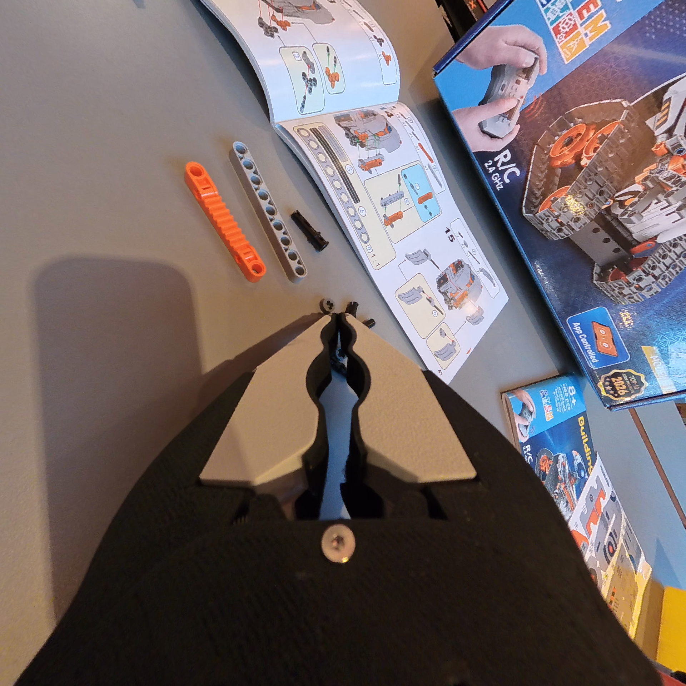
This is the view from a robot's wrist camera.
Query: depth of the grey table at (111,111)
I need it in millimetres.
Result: Approximately 119mm.
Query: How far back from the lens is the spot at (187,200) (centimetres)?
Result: Approximately 12.7cm.
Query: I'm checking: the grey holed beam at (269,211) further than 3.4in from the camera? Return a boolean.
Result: True
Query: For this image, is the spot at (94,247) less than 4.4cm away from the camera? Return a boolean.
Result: False
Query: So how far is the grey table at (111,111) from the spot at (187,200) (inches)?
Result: Approximately 1.7in.
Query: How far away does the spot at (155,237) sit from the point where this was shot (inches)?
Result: Approximately 4.7in.
